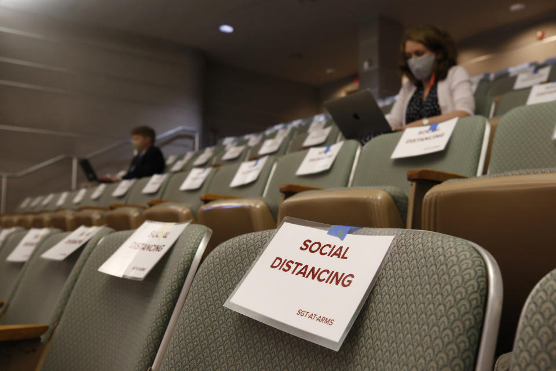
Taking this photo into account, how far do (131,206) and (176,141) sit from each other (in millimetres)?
4166

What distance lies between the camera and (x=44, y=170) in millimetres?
5273

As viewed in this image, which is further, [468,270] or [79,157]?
[79,157]

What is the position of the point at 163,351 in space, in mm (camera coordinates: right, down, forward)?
(-150, 216, 543)

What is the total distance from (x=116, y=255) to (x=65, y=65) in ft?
18.1

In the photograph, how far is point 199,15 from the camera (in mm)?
5312

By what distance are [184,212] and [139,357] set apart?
3.18 ft

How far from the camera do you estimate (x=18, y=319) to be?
43.1 inches

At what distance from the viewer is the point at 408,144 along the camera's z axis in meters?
1.29

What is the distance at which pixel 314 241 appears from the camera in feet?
1.43

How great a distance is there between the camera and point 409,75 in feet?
6.28

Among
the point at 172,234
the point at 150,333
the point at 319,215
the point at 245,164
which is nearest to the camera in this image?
the point at 150,333

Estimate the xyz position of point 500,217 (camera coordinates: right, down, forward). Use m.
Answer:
(0.32, 0.05, 0.60)

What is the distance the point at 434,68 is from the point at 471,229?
137cm

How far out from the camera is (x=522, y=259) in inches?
22.2

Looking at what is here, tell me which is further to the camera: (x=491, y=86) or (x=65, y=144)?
(x=65, y=144)

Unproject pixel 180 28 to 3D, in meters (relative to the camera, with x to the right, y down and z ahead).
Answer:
(-1.32, -2.13, 5.67)

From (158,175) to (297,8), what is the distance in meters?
3.32

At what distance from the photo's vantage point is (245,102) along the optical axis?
23.9ft

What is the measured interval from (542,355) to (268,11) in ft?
17.8

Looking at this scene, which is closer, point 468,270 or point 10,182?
point 468,270

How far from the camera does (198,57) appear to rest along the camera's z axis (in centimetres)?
639

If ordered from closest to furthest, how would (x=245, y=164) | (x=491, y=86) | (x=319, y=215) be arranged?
1. (x=319, y=215)
2. (x=245, y=164)
3. (x=491, y=86)
